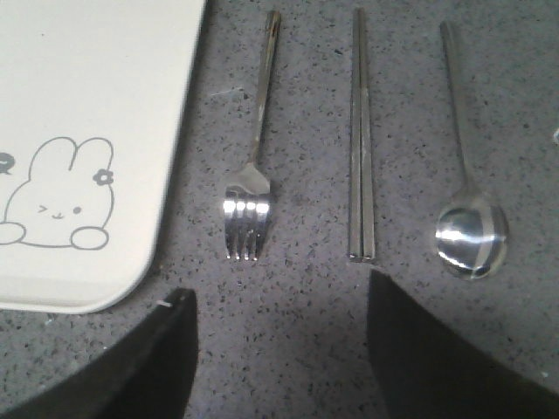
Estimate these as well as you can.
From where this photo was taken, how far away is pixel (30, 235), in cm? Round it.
Looks like 24 cm.
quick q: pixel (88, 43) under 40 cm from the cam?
yes
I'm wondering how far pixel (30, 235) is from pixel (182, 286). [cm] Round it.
Close to 9 cm.
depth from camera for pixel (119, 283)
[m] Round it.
I'd estimate 0.22 m.
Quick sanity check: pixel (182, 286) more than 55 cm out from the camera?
no
